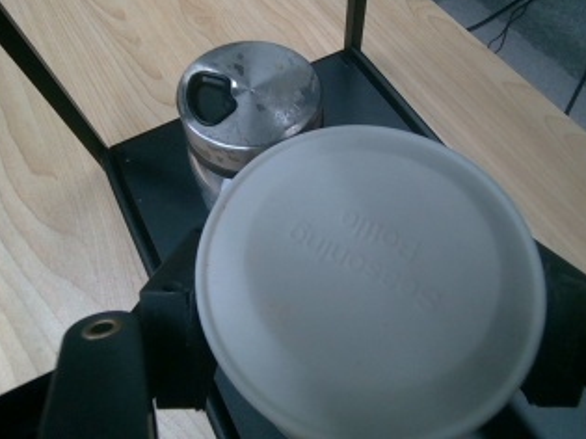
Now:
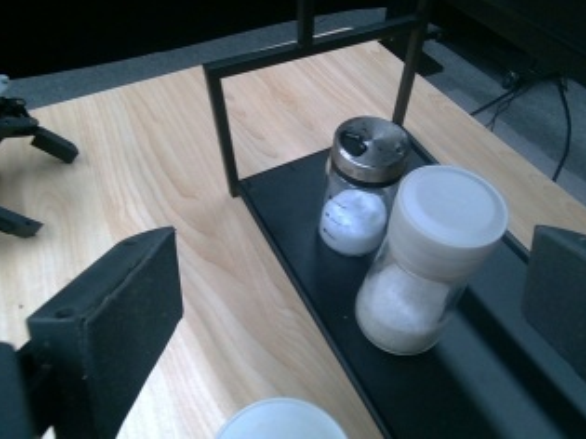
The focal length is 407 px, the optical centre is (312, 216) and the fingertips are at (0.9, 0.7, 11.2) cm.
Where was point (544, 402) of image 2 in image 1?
out of view
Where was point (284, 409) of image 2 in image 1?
out of view
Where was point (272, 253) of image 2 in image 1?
[141, 262]
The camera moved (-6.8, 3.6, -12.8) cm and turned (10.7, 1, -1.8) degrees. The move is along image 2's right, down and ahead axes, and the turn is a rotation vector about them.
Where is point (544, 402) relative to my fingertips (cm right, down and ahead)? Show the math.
Same point in image 1: out of view, so can't triangulate
Depth by eye: about 28.2 cm
Right of the camera: about 16.3 cm
Down from the camera: about 13.1 cm
From the fingertips = (right, down, depth) - fingertips = (16.3, 13.1, 28.2) - (0.9, 0.7, 11.2) = (15.4, 12.4, 17.0) cm
Between the fingers? no
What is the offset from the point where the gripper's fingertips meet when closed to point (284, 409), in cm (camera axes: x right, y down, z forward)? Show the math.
Same point in image 1: out of view, so can't triangulate
Depth by eye: about 15.6 cm
Right of the camera = (x - centre x) * depth / focal length = (284 - 312) * 15.6 / 407 = -1.1 cm
Down from the camera = (y - centre y) * depth / focal length = (409 - 216) * 15.6 / 407 = 7.4 cm
From the fingertips = (right, down, depth) - fingertips = (-1.1, 7.4, 15.6) - (0.9, 0.7, 11.2) = (-2.0, 6.7, 4.4) cm
Between the fingers? no
